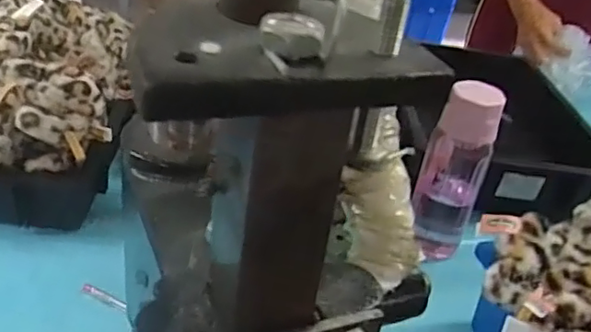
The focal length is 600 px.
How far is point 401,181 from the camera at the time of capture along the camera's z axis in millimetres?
304

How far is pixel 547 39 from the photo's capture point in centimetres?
135.1

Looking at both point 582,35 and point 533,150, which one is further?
point 582,35

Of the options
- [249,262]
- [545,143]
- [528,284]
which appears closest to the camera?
[249,262]

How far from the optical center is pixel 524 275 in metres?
0.60

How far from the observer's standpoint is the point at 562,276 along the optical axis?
0.56 m

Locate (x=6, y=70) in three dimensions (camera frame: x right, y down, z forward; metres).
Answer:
(-0.337, -0.112, 0.693)

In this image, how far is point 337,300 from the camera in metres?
0.22

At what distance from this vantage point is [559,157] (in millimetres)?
1049

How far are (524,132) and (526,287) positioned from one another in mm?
635

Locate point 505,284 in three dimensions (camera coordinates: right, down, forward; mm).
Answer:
(205, 116, 592)

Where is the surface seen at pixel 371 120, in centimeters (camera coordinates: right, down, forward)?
(2.3, -1.4, 18.5)

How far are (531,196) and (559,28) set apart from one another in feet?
2.04

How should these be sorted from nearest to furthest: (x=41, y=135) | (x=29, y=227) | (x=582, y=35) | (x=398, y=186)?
(x=398, y=186), (x=41, y=135), (x=29, y=227), (x=582, y=35)

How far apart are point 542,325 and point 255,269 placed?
1.449ft

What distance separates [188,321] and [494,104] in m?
0.56

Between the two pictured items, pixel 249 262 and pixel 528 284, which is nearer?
pixel 249 262

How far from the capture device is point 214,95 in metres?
0.14

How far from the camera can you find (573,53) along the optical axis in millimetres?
1313

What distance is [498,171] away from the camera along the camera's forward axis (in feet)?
2.92

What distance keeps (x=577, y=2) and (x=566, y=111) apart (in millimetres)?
438

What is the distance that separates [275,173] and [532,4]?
4.469ft

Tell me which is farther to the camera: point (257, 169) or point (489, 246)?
point (489, 246)
